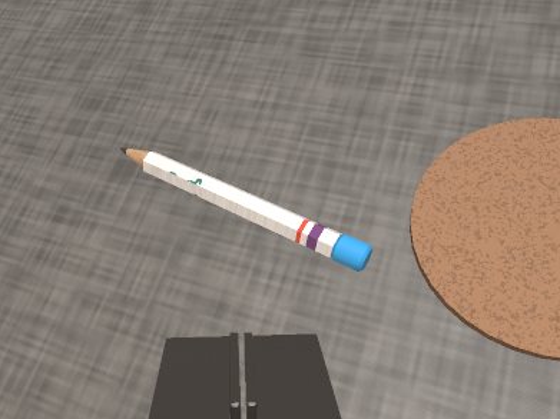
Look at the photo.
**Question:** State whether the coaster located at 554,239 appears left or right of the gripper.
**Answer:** Right.

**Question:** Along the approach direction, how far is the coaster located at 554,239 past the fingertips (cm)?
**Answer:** Roughly 7.4 cm.

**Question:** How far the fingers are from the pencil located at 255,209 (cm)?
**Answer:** Roughly 10.0 cm.

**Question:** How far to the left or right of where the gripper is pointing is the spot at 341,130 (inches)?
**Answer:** Right: 1.7 in.

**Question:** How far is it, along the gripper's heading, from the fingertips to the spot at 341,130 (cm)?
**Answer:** Roughly 12.9 cm.

